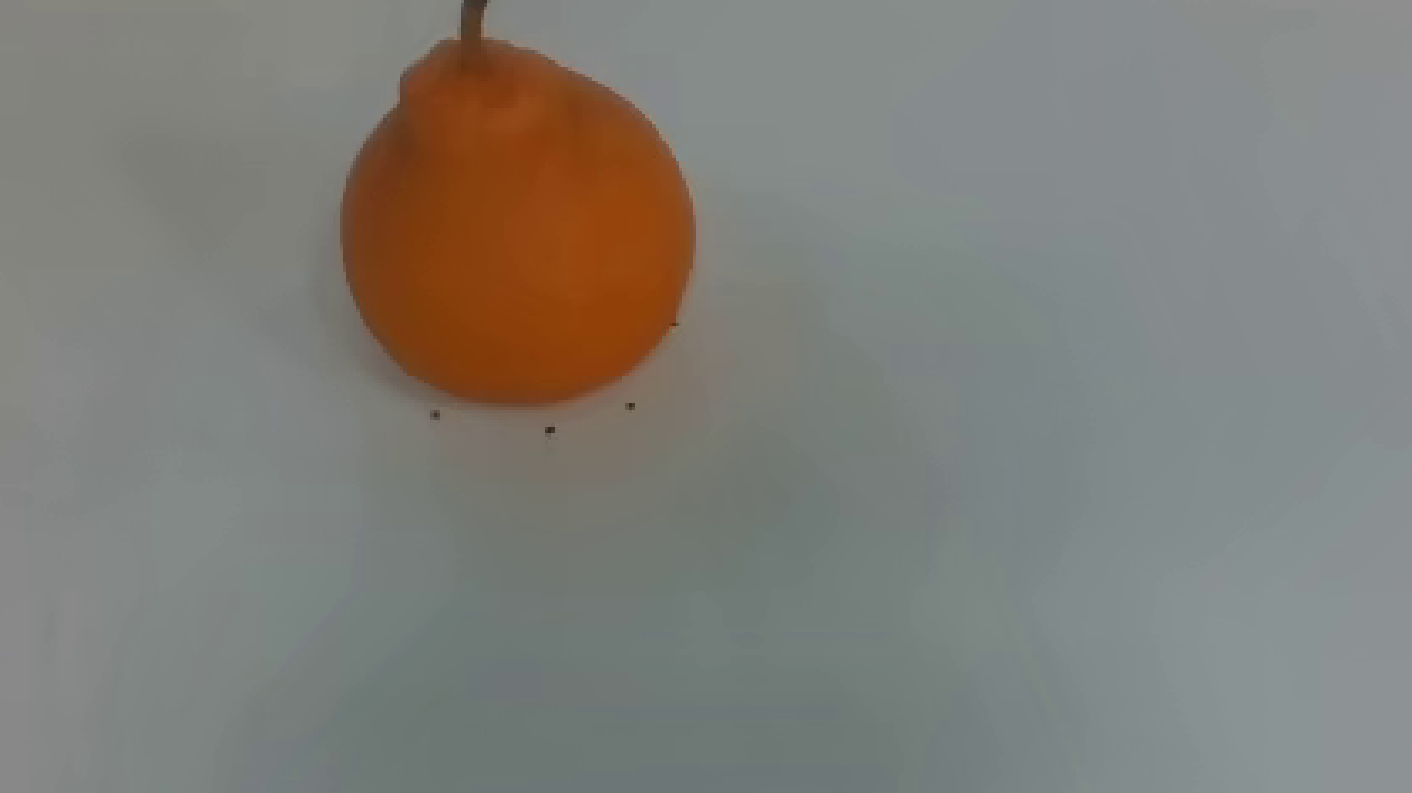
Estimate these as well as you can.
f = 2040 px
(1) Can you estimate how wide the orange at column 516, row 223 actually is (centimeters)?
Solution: 8.5 cm
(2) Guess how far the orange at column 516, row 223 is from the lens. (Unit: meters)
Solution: 0.465 m
